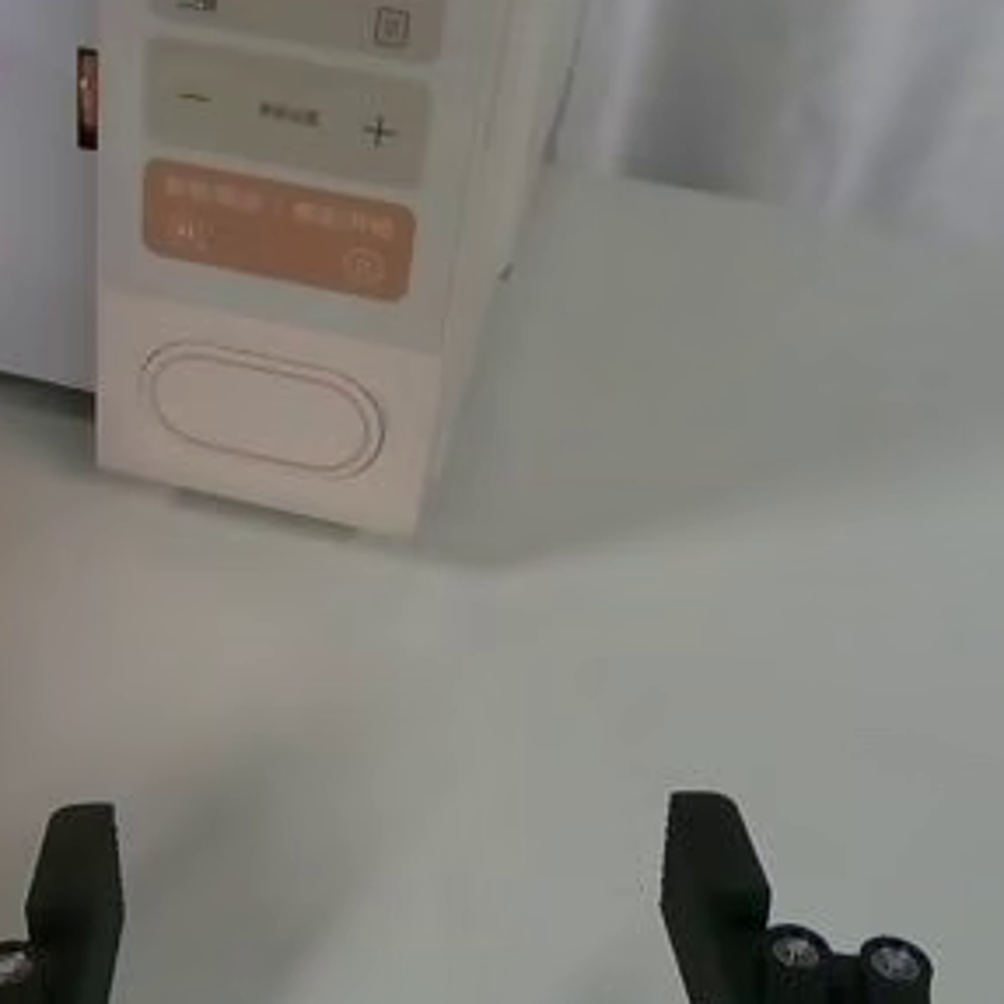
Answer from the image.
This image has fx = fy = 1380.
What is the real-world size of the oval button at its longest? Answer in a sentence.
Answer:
The true length of the oval button, not its pixel size, is 5.7 cm.
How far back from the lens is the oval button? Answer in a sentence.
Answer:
The oval button appears at a camera distance of 32.2 cm.
